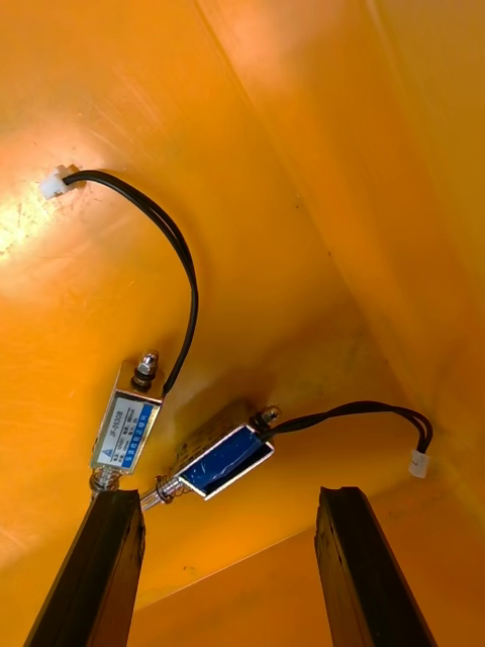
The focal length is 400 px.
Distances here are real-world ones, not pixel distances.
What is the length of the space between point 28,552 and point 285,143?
0.171 m

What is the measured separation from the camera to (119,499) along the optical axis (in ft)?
0.317

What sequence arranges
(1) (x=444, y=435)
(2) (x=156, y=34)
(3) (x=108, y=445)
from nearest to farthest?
(2) (x=156, y=34)
(3) (x=108, y=445)
(1) (x=444, y=435)

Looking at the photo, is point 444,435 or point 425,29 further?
point 444,435

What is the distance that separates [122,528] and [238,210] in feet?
0.270

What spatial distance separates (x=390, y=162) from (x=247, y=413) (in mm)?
83

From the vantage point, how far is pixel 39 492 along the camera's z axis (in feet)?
0.457

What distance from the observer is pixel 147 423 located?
111mm

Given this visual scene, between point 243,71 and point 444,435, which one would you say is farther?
point 444,435

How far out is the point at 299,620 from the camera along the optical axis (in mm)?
133

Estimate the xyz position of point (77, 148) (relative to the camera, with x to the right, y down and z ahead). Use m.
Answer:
(-0.039, -0.041, 0.098)

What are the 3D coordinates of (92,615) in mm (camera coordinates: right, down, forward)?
(-25, 54, 70)

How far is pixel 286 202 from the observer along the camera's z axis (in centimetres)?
10.6

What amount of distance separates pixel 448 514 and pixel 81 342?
0.133 meters

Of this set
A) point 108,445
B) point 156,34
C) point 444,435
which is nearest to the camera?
point 156,34

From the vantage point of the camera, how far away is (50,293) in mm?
111

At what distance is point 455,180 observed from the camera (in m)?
0.107

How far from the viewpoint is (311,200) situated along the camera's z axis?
0.350ft

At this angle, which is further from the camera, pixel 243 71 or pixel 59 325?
pixel 59 325

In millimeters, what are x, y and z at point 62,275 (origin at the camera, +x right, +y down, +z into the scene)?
(-47, -11, 110)

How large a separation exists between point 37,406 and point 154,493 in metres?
0.048

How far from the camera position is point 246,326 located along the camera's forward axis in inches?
4.70

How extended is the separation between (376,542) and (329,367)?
0.054 metres
